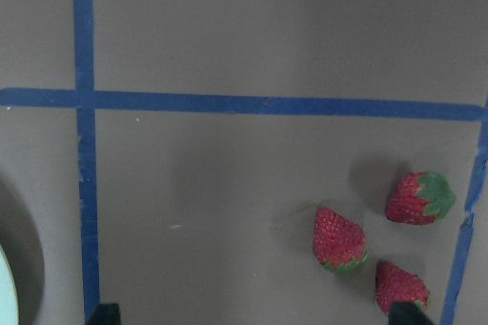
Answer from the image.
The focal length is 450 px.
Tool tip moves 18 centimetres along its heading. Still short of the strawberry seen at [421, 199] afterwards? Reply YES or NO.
NO
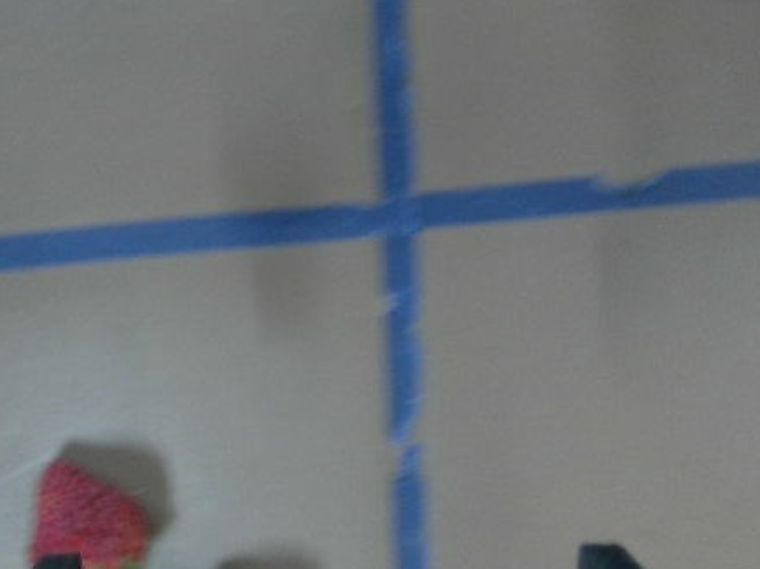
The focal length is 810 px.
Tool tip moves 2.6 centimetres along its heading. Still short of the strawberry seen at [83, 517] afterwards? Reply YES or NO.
YES
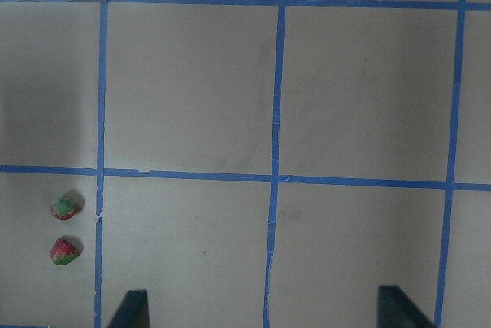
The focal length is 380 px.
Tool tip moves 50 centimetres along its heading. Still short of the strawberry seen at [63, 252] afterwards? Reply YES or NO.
NO
